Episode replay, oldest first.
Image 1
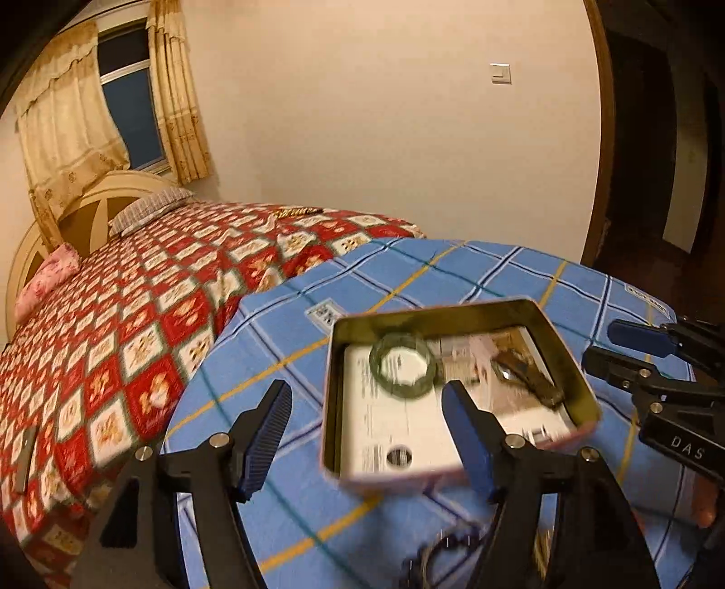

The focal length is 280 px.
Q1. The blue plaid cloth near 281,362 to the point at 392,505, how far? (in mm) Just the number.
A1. 173

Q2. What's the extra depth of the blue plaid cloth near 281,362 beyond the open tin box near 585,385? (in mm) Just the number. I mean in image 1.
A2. 113

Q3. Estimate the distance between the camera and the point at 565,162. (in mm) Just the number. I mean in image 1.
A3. 809

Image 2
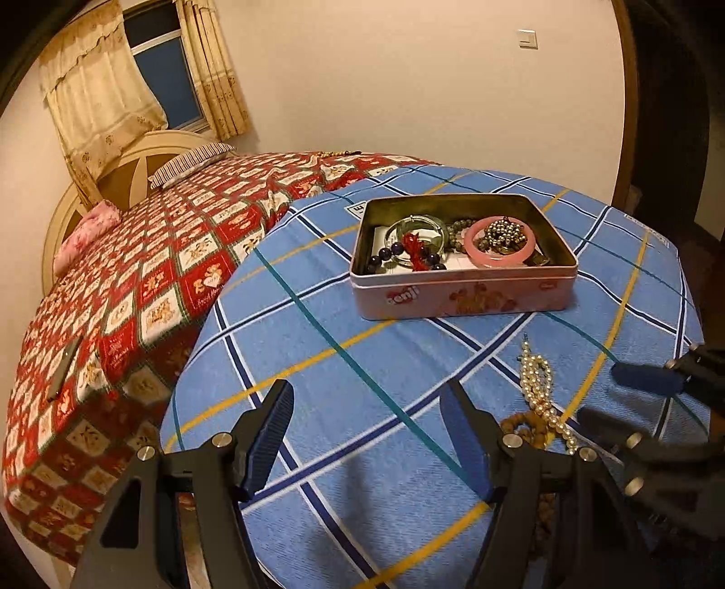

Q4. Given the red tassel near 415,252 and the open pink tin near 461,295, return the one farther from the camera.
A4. red tassel

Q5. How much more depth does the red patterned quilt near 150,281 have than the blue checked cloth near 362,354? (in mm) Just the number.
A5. 173

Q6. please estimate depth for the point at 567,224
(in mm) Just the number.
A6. 292

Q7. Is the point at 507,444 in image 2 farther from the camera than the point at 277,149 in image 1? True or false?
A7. false

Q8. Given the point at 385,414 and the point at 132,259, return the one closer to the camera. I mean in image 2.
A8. point at 385,414

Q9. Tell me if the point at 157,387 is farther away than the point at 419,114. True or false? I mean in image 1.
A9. false

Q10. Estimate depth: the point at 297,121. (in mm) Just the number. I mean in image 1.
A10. 1529

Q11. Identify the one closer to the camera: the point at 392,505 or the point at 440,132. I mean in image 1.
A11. point at 392,505

